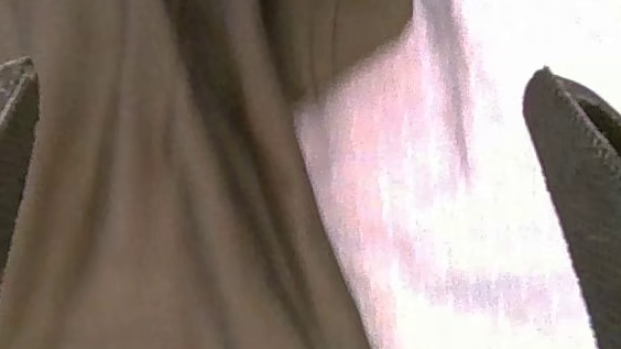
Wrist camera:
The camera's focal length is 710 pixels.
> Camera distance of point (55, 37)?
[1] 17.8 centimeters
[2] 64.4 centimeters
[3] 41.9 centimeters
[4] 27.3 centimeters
[1]
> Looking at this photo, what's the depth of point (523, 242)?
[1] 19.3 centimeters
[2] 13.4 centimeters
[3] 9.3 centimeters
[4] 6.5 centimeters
[1]
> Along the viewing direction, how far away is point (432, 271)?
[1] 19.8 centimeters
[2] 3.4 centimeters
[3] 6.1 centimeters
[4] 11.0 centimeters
[1]
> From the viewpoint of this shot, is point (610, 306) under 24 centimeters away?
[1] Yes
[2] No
[1]
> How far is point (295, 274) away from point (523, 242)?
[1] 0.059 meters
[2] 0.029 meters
[1]
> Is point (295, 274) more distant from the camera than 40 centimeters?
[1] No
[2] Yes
[1]
